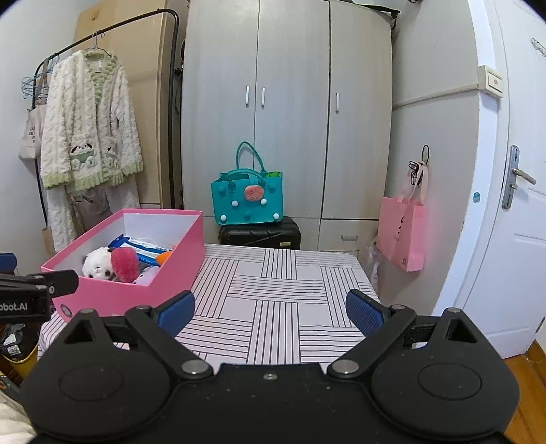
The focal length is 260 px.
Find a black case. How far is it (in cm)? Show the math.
Position in the image: (259, 234)
Endpoints: (220, 228), (301, 233)
Apparent size = √((301 − 220)² + (233 − 228)²) = 81 px
Real size ≈ 35.9 cm
Distance from the camera = focal length × real size ÷ apparent size = 260 × 35.9 ÷ 81 = 115.2 cm
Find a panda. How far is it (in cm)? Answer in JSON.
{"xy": [97, 265], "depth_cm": 36.7}
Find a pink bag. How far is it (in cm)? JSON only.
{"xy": [401, 232], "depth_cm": 97.0}
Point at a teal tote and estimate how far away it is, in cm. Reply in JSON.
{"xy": [247, 198], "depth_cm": 104.9}
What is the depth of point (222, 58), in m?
0.98
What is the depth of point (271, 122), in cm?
112.3
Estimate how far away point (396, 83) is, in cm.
107.5
